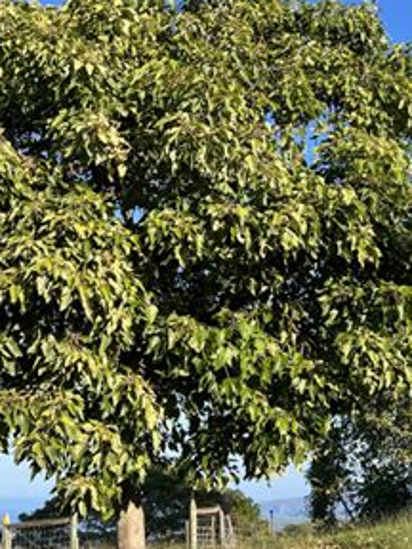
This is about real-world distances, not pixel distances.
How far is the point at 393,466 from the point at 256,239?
17.9 metres

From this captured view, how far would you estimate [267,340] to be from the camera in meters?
11.3

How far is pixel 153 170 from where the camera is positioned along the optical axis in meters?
11.4

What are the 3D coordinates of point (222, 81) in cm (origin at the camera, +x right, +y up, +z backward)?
(23, 266, -1194)

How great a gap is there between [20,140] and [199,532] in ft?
45.8

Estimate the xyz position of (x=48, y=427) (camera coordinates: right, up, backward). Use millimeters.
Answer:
(-1731, -1661, -9911)

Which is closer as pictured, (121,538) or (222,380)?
(222,380)

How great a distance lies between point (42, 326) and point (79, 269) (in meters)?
1.04

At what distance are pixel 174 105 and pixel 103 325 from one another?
2957mm

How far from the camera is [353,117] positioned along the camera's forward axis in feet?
43.1

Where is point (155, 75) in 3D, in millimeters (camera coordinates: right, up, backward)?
(-660, 2615, -11360)

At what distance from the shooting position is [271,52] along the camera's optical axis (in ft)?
44.8

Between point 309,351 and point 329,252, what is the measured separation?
4.86 feet

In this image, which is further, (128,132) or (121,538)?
(121,538)

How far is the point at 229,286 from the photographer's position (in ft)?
40.3

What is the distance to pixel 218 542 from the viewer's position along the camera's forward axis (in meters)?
22.3

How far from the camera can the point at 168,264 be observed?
12.0 m

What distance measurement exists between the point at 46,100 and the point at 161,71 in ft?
5.09

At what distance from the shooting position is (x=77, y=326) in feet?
36.0

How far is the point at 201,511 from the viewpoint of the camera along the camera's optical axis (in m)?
22.0
